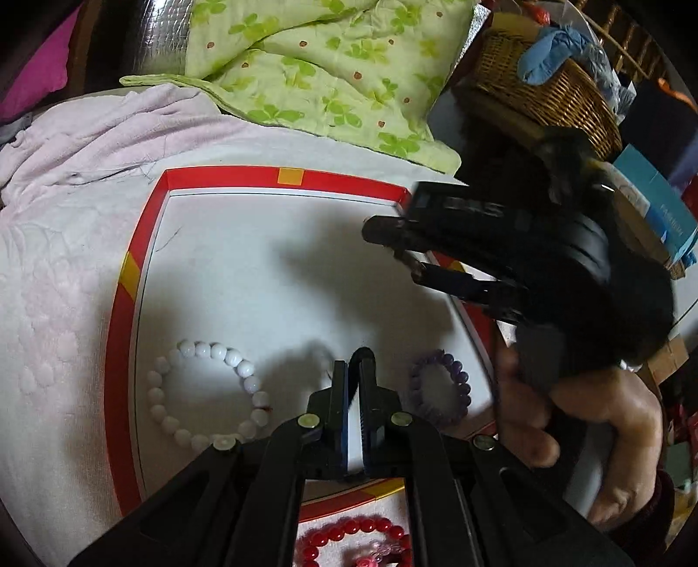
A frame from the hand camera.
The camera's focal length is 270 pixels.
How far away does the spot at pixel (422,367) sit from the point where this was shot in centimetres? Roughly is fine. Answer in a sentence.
The distance between the lens and the spot at pixel (422,367) is 18 cm.

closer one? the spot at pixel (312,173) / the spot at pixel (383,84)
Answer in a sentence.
Comparing the spot at pixel (312,173) and the spot at pixel (383,84), the smaller distance from the camera belongs to the spot at pixel (312,173).

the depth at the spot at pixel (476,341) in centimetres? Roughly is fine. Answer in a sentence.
The spot at pixel (476,341) appears at a camera distance of 22 cm.

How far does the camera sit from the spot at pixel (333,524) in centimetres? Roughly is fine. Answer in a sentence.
The scene depth at the spot at pixel (333,524) is 10 cm.

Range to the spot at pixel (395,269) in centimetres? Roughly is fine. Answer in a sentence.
The spot at pixel (395,269) has a depth from the camera of 23 cm.

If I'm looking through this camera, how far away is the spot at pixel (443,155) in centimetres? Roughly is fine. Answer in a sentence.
Judging by eye, the spot at pixel (443,155) is 53 cm from the camera.

